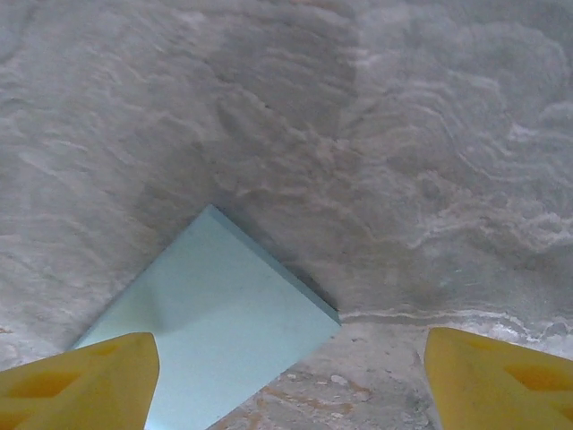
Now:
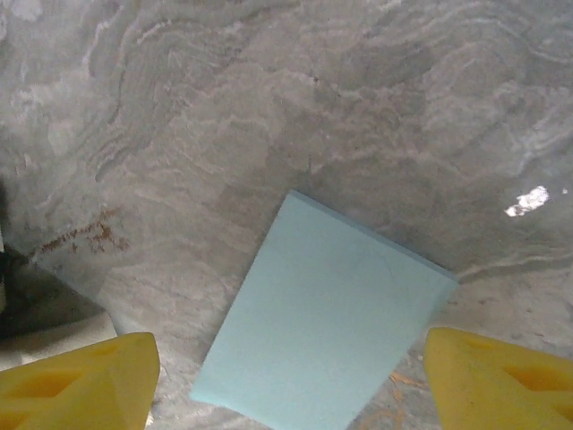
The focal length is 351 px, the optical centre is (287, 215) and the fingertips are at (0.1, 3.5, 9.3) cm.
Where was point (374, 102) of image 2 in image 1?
[316, 148]
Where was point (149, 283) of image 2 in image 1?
[16, 258]
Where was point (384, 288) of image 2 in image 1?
[276, 316]
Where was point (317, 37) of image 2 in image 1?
[281, 65]
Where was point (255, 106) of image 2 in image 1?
[195, 110]
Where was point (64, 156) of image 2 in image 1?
out of view
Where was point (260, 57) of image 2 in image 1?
[215, 62]
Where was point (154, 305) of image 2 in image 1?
[17, 283]
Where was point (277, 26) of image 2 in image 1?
[243, 37]
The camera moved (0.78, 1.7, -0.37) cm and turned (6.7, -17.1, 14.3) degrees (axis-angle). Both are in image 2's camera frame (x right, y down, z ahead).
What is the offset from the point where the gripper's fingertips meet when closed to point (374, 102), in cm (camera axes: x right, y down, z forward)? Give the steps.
Match in image 1: (316, 148)
Lens distortion: small
Without the rotation = (316, 148) rotated by (-6.7, 17.1, -14.3) degrees = (411, 168)
Shift in y = 168 - 102 = 66 px
Pixels from centre = 168 - 215 = -47 px
Depth = (focal length * move down - pixels from centre * move ahead) / shift = (351 * 1.7 - (-47) * (-0.37)) / 66 = (596.7 - 17.39) / 66 = 579.31 / 66 = 8.8 cm
Right of the camera = (x - centre x) * depth / focal length = (374 - 287) * 8.8 / 351 = 2.2 cm
Down from the camera = (y - centre y) * depth / focal length = (102 - 215) * 8.8 / 351 = -2.8 cm
Offset = (right, down, depth) - fingertips = (2.2, -2.8, 8.8) - (0.1, 3.5, 9.3) = (2.1, -6.3, -0.5) cm
Would closing now pinch that exact spot? no
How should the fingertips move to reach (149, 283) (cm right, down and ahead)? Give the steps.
Match in image 1: (16, 258)
Lens distortion: small
Without the rotation = (16, 258) rotated by (-6.7, 17.1, -14.3) degrees = (170, 336)
Shift in y = 336 - 283 = 53 px
Pixels from centre = 336 - 215 = 121 px
Depth = (focal length * move down - pixels from centre * move ahead) / shift = (351 * 1.7 - 121 * (-0.37)) / 53 = (596.7 - (-44.77)) / 53 = 641.47 / 53 = 12.1 cm
Right of the camera = (x - centre x) * depth / focal length = (149 - 287) * 12.1 / 351 = -4.8 cm
Down from the camera = (y - centre y) * depth / focal length = (283 - 215) * 12.1 / 351 = 2.3 cm
Offset = (right, down, depth) - fingertips = (-4.8, 2.3, 12.1) - (0.1, 3.5, 9.3) = (-4.9, -1.2, 2.8) cm
Would closing now pinch that exact spot? no
